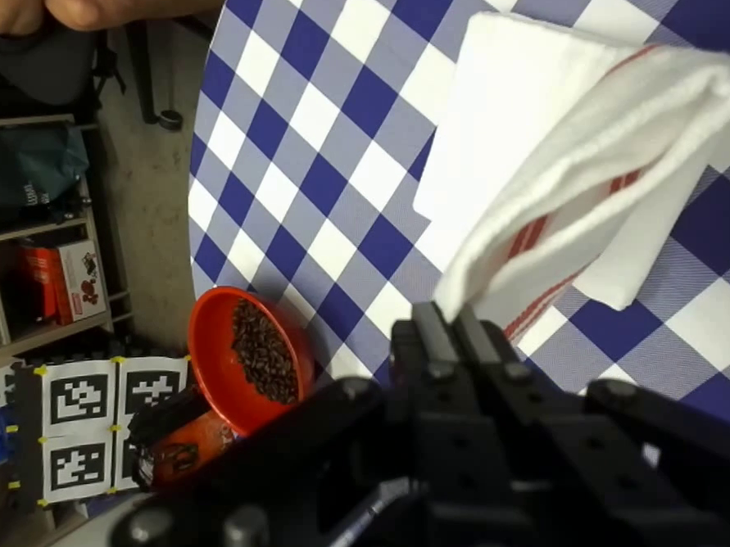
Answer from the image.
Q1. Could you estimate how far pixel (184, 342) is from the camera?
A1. 84.2 inches.

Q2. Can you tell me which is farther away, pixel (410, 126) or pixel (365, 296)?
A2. Pixel (365, 296).

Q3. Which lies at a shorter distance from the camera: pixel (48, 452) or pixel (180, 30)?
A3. Pixel (180, 30).

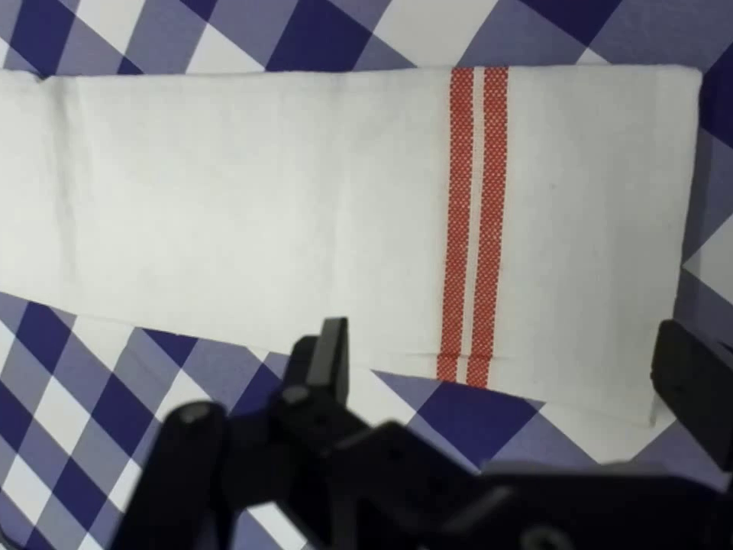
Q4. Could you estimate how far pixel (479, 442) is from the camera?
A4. 10.6 inches.

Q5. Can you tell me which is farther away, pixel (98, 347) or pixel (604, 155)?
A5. Pixel (98, 347).

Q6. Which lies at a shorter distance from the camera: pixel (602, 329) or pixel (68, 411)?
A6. Pixel (602, 329).

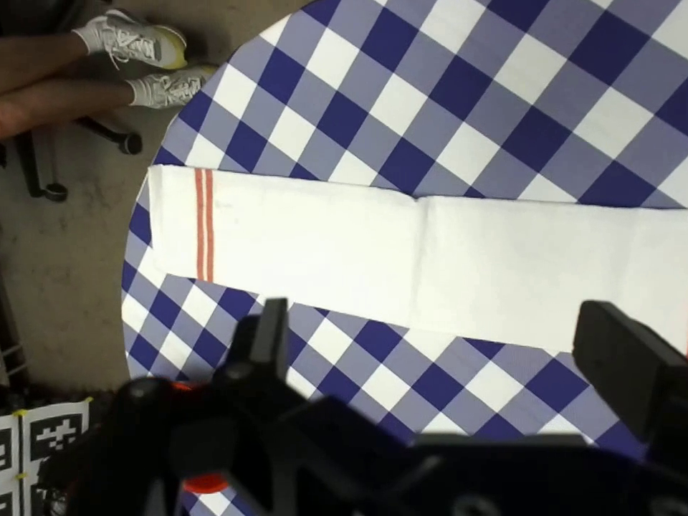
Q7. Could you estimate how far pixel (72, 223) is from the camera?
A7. 72.2 inches.

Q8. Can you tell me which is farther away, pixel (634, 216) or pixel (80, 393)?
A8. Pixel (80, 393).

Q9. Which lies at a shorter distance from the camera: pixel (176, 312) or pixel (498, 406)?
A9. Pixel (498, 406).

